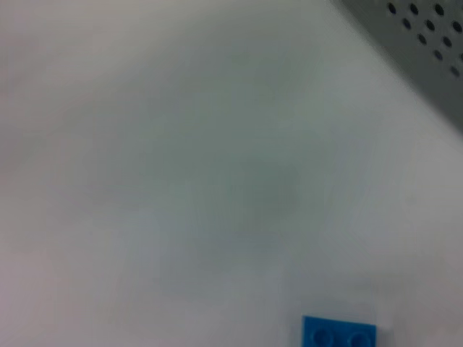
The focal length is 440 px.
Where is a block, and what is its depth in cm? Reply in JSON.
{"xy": [339, 334], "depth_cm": 19.7}
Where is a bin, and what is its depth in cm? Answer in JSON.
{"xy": [424, 40], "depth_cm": 19.3}
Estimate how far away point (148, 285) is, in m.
0.215
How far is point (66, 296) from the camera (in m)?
0.217
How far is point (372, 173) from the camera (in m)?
0.224
